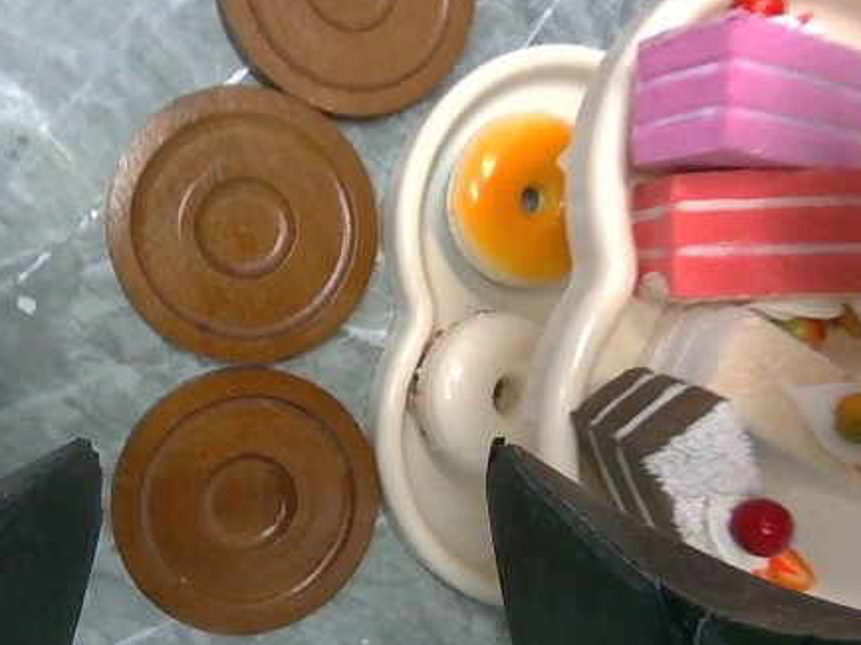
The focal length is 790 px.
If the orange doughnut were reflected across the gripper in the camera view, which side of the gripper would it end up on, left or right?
left

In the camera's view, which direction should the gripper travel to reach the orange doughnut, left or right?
right

